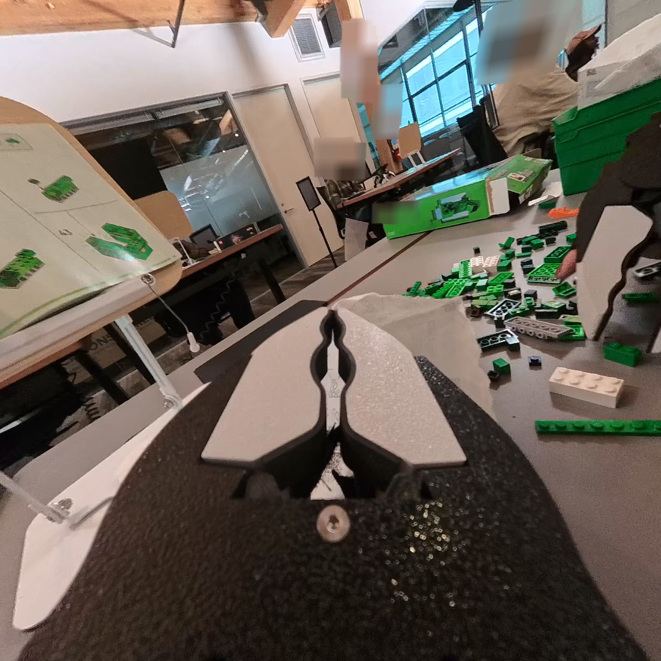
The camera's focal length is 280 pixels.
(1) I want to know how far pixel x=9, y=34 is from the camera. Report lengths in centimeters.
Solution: 242
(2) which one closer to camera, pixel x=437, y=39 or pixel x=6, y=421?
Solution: pixel x=6, y=421
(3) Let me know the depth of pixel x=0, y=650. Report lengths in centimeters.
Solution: 18
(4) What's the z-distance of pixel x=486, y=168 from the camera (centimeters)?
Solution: 63
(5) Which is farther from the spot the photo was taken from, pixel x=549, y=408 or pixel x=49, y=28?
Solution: pixel x=49, y=28
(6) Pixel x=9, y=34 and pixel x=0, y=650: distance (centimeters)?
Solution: 441
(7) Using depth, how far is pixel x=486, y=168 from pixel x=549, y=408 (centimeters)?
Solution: 66
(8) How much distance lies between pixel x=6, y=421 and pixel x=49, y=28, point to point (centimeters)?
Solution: 347
